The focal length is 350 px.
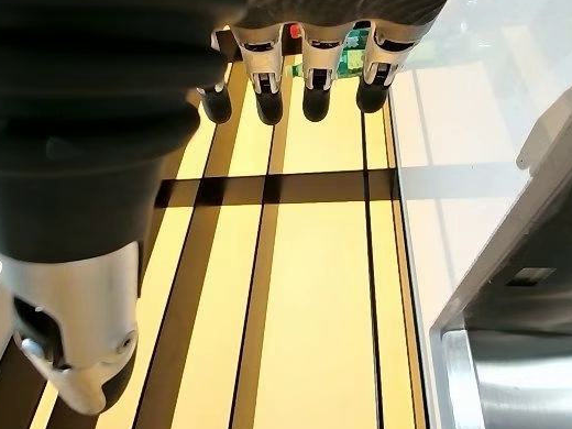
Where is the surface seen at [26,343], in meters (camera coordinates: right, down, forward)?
(-0.052, 0.026, 0.067)

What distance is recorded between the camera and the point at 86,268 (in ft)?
0.21

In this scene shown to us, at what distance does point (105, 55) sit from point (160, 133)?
0.047 ft

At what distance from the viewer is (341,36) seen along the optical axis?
0.12m

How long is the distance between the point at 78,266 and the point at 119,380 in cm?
3.5

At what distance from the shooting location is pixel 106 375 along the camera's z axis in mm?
78

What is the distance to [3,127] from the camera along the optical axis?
5.0 centimetres

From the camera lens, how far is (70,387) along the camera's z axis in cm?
7.5

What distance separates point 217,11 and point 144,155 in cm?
2.8

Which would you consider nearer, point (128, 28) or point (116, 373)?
point (128, 28)

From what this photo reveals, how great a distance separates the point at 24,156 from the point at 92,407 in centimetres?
6.4

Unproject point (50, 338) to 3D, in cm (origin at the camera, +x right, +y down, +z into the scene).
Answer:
(-4.7, 2.5, 6.7)

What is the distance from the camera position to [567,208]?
20.7cm

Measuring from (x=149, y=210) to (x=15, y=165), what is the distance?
24 mm

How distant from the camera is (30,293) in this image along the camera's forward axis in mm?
64

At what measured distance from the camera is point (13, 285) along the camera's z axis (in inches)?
2.50

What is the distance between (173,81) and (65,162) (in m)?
0.02

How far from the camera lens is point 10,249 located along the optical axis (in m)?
0.06

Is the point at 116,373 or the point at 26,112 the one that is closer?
the point at 26,112

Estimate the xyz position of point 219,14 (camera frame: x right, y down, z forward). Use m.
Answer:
(-0.012, -0.034, 0.060)
